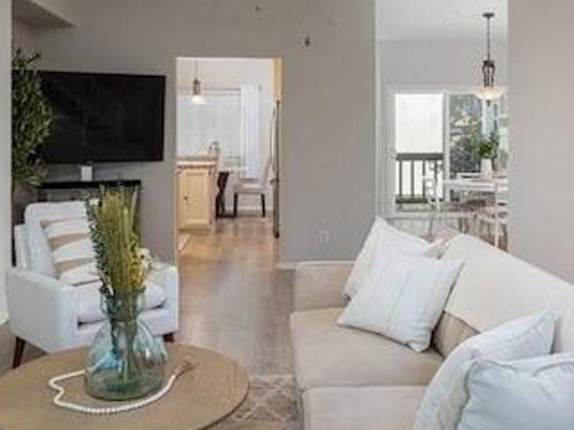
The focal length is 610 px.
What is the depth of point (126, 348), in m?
2.004
